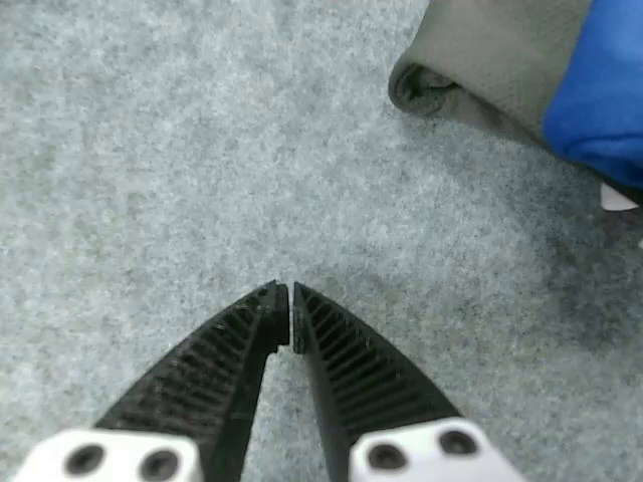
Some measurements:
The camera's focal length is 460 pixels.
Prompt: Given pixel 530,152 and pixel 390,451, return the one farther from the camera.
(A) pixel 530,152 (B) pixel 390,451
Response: A

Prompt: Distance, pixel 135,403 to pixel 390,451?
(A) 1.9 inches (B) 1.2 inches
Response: A

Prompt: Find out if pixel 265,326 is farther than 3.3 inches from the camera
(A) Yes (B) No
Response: A

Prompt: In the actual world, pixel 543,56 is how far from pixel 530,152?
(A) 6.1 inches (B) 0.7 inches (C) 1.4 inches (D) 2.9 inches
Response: C

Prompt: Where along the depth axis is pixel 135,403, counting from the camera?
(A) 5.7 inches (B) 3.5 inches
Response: B

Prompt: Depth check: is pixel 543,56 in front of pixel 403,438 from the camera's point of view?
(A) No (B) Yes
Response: A

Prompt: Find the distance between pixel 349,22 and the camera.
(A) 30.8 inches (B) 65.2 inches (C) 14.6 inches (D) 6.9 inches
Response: D

